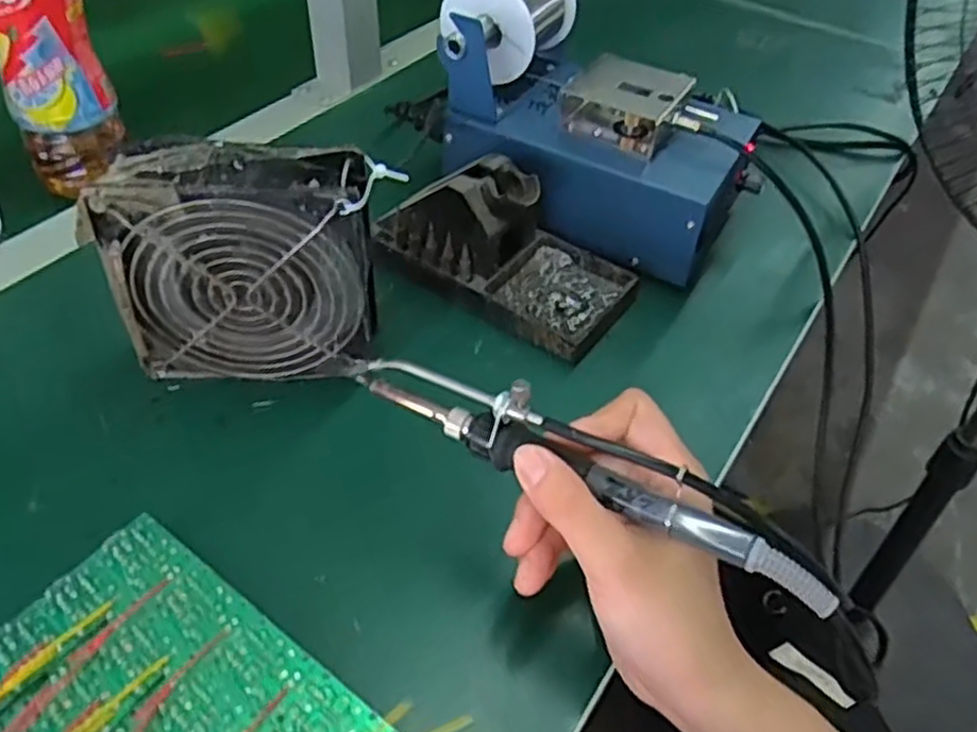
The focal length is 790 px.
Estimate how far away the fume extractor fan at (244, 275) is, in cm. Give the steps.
Opposite edges: (93, 182), (408, 180)
True size across the line of sight ≈ 15.8 cm
Apparent size = √((408 - 93)² + (182 - 180)²) = 315 px
Depth = focal length × true size / apparent size = 790 × 15.8 / 315 = 39.6 cm
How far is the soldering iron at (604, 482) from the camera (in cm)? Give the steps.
Opposite edges: (366, 362), (838, 609)
True size across the line of sight ≈ 20.6 cm
Apparent size = √((838 - 366)² + (609 - 362)²) = 533 px
Depth = focal length × true size / apparent size = 790 × 20.6 / 533 = 30.5 cm
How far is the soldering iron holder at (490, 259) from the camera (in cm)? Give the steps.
Opposite edges: (419, 190), (617, 321)
True size across the line of sight ≈ 14.0 cm
Apparent size = √((617 - 419)² + (321 - 190)²) = 237 px
Depth = focal length × true size / apparent size = 790 × 14.0 / 237 = 46.7 cm
